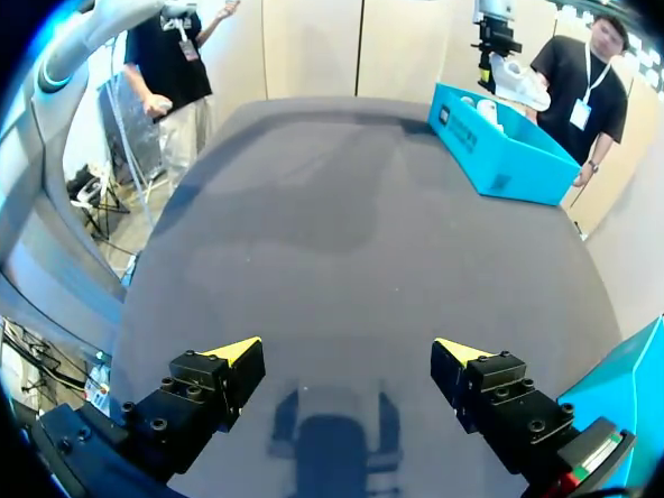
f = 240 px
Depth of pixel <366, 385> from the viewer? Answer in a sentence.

The camera is separated from pixel <366, 385> by 21.6 cm.

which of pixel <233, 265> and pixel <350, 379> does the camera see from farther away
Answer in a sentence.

Seen from the camera, of pixel <233, 265> and pixel <350, 379> the further one is pixel <233, 265>.

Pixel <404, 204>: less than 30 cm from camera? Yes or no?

no

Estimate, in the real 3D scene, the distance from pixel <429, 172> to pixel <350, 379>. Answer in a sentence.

Taking depth into account, pixel <429, 172> and pixel <350, 379> are 41.3 cm apart.

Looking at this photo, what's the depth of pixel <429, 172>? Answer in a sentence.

The depth of pixel <429, 172> is 44.2 cm.

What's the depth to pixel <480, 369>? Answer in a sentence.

The estimated depth of pixel <480, 369> from the camera is 6.0 cm.

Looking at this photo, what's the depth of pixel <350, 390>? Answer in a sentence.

Measured from the camera, pixel <350, 390> is 21.2 cm away.

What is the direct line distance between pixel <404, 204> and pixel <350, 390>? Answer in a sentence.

The 3D distance between pixel <404, 204> and pixel <350, 390> comes to 29.5 cm.

